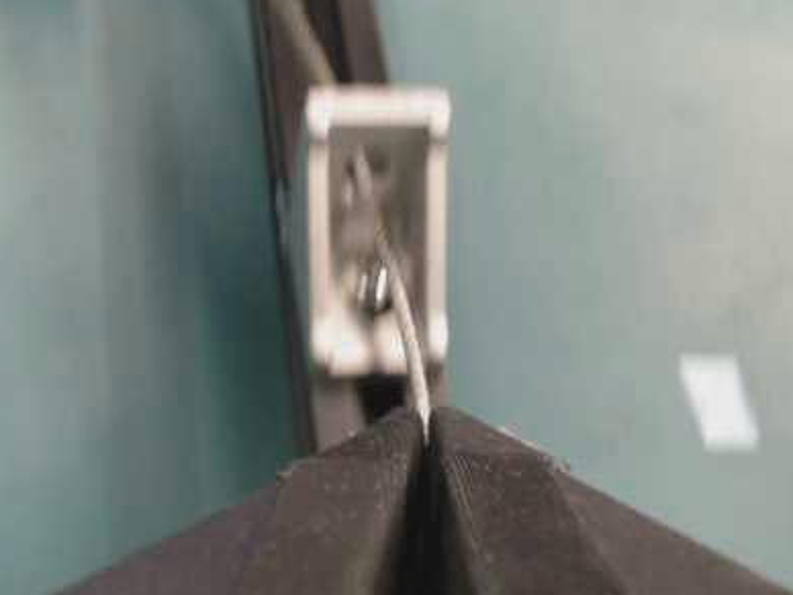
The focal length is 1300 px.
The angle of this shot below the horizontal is 51 deg.
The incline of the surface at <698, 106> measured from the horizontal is 0 deg.
